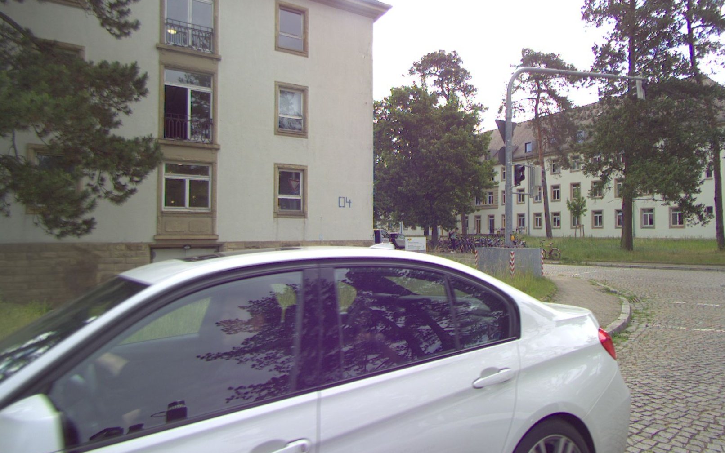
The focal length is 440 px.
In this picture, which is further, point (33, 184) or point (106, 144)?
point (106, 144)

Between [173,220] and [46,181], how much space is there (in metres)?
8.27

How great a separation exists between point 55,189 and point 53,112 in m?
1.47

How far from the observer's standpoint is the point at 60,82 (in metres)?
10.3

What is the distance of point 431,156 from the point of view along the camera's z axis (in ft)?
114

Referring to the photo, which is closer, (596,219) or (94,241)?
(94,241)

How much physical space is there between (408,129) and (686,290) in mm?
26113

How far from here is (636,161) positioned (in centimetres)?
2252

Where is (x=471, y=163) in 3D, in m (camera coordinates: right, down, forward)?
(8.04, -4.44, 32.32)

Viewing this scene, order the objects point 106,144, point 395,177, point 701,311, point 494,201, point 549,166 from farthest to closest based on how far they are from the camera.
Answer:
point 494,201
point 549,166
point 395,177
point 106,144
point 701,311

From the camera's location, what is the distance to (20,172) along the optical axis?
891 centimetres

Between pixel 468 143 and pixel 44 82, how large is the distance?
27077mm

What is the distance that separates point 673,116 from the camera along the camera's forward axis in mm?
25052

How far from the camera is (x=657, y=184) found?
65.9 ft

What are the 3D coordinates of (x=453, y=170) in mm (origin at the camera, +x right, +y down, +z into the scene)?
(6613, -3881, 31770)

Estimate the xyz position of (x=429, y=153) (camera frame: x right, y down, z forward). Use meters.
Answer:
(4.82, -5.08, 31.65)

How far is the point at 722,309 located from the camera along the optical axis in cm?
858

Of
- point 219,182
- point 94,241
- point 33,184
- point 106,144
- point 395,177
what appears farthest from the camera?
point 395,177

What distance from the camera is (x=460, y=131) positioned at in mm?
32169

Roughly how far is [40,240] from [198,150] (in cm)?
596

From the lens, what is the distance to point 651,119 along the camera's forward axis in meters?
24.4

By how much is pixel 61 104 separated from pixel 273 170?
33.5ft

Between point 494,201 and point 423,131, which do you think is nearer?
point 423,131
